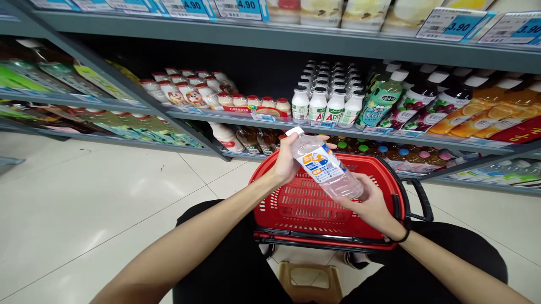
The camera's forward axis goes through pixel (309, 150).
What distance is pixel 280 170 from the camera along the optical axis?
22.5 centimetres

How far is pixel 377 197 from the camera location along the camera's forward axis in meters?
0.24

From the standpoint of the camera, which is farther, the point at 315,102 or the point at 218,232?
the point at 315,102

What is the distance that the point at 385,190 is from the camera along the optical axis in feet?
1.56

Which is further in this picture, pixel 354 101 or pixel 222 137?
pixel 222 137

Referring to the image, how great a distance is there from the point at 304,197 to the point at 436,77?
758 mm

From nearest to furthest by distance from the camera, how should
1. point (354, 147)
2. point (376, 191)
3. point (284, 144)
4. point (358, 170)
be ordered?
1. point (284, 144)
2. point (376, 191)
3. point (358, 170)
4. point (354, 147)

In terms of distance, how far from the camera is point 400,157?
625mm

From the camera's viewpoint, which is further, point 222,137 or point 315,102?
point 222,137

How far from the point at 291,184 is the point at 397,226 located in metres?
0.58

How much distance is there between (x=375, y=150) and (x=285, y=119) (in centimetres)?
46.5

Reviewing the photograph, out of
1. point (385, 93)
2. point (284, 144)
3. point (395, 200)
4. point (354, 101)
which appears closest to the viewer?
point (284, 144)

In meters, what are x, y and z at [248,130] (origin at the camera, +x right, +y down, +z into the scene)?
(-0.273, -0.119, 0.601)

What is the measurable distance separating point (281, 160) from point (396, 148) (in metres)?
0.64

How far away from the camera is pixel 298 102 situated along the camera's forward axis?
365 mm

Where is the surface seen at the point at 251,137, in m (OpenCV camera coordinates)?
(-0.274, -0.081, 0.626)

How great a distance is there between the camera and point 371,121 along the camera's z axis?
0.40 meters

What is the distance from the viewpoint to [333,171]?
0.735ft

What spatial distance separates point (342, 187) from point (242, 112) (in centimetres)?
40.9

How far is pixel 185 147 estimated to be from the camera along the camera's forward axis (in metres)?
0.80

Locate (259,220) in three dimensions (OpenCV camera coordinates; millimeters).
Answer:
(-149, 272, 396)

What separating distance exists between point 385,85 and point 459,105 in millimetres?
181

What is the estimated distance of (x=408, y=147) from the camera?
71.0 cm
